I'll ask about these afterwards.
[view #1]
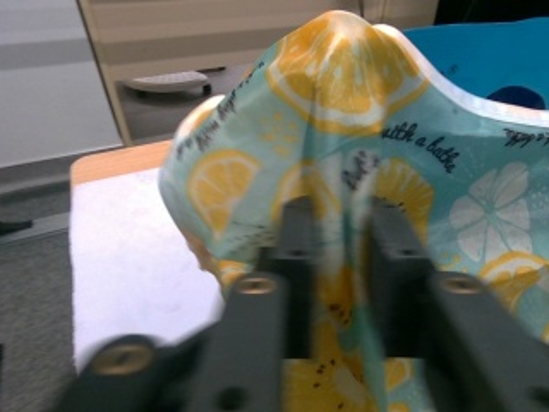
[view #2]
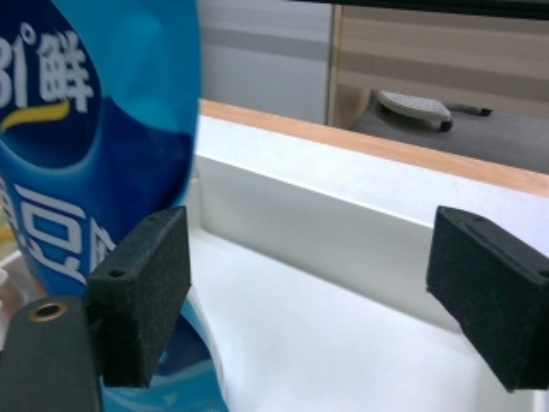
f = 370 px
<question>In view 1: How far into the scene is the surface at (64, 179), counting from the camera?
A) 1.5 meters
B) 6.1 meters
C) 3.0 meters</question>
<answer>A) 1.5 meters</answer>
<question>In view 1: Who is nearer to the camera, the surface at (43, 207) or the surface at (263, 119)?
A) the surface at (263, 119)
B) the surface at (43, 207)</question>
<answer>A) the surface at (263, 119)</answer>
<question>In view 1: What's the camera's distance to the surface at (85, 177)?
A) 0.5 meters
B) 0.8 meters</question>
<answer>A) 0.5 meters</answer>
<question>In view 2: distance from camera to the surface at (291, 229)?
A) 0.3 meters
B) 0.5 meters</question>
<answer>A) 0.3 meters</answer>
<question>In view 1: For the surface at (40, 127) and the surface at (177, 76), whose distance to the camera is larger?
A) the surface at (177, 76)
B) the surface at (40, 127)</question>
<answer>A) the surface at (177, 76)</answer>
